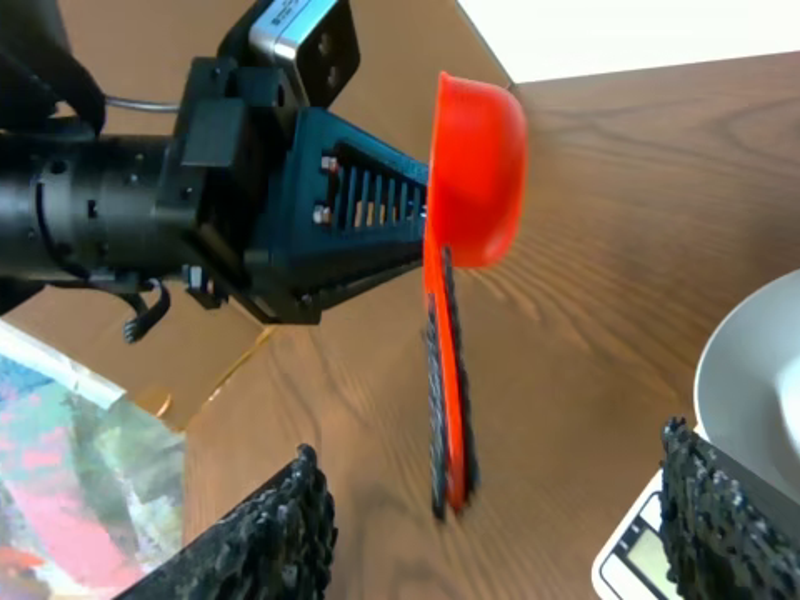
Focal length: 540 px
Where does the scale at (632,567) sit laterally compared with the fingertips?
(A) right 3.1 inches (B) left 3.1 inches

A

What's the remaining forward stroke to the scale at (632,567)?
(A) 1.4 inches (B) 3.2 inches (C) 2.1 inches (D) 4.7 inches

D

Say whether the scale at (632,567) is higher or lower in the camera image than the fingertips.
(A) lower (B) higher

A

